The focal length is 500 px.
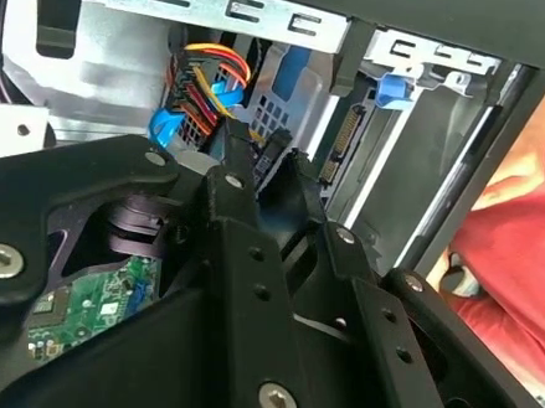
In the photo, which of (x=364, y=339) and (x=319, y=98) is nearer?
(x=364, y=339)

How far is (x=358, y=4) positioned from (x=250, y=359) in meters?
0.120

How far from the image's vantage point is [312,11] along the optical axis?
0.146 meters

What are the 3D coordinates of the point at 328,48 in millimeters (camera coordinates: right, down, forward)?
(18, -50, 159)

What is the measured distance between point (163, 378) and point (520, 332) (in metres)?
0.801

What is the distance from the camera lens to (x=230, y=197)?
0.110m

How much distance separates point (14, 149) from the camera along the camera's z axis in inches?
4.98

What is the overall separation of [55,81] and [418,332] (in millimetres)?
258

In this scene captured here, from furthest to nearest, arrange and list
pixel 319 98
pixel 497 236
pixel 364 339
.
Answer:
pixel 497 236, pixel 319 98, pixel 364 339

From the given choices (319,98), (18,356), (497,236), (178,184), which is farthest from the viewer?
(497,236)

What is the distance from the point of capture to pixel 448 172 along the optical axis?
254 millimetres

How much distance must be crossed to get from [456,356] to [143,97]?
0.272m

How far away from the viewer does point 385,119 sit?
0.731ft

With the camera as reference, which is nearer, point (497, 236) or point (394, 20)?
point (394, 20)

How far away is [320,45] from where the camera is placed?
157 mm

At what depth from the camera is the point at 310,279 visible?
115 millimetres

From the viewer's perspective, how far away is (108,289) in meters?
0.387

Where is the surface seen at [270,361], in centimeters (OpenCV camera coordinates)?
(0.0, 2.2, 6.9)

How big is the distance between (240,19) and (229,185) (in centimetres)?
5.1

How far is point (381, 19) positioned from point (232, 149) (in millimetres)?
68

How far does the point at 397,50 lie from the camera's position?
0.581ft

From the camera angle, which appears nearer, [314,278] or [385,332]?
[385,332]

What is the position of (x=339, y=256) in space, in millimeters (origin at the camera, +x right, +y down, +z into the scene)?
(15, 12, 116)
